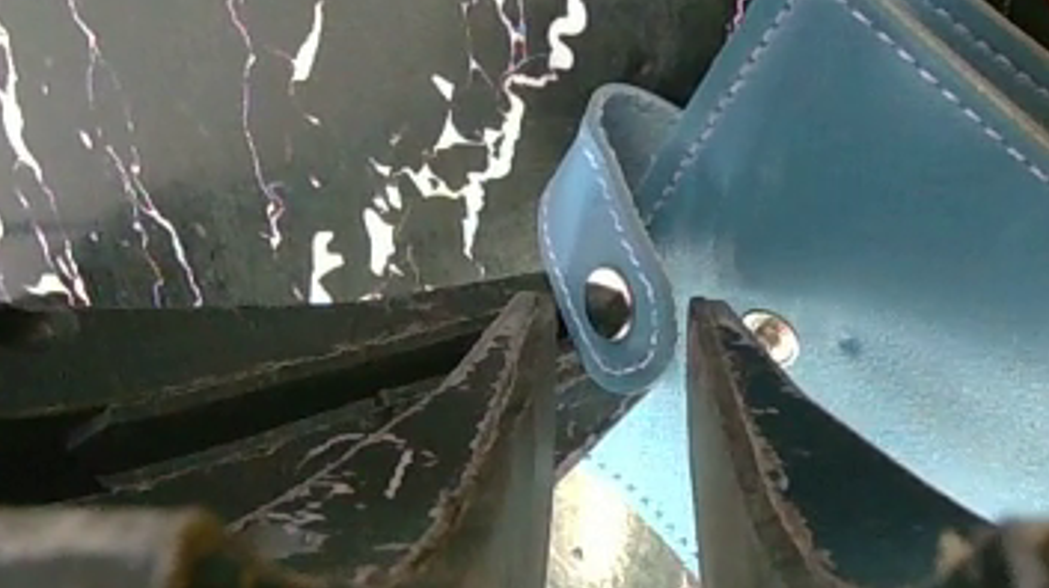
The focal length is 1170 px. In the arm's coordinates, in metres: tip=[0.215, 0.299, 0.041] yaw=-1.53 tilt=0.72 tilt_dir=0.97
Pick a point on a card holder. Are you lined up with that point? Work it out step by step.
Card holder: at (881, 173)
Spot straight below the gripper: (746, 233)
Offset right in the image ≈ 0.028 m
Offset up in the image ≈ 0.026 m
Image right, in the arm's axes = (cos(yaw), sin(yaw)) = (cos(-1.53), sin(-1.53)) = (0.041, -0.999)
Image up, in the arm's axes = (-sin(yaw), cos(yaw)) = (0.999, 0.041)
Move = offset right × image right + offset up × image up = 0.028 × (0.041, -0.999) + 0.026 × (0.999, 0.041) = (0.027, -0.027) m
New position = tip + move = (0.215, 0.299) + (0.027, -0.027) = (0.242, 0.272) m
Length of the move = √(0.027² + (-0.027)²) = 0.038 m
Lined up (within 0.02 m)? 0.038 ≥ 0.02, so no
